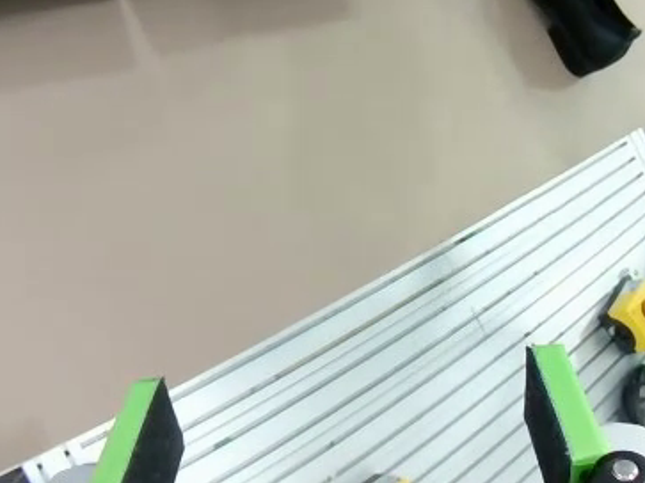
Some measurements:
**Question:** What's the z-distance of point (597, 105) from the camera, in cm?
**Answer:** It's about 77 centimetres away.

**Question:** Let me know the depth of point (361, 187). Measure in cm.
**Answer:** The depth is 58 centimetres.

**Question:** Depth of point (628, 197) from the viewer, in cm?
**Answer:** I'd estimate 96 centimetres.

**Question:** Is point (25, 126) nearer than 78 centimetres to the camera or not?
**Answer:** Yes

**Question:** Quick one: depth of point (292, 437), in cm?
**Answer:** The camera is 64 centimetres from point (292, 437).

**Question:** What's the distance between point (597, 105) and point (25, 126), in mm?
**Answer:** ~674 millimetres

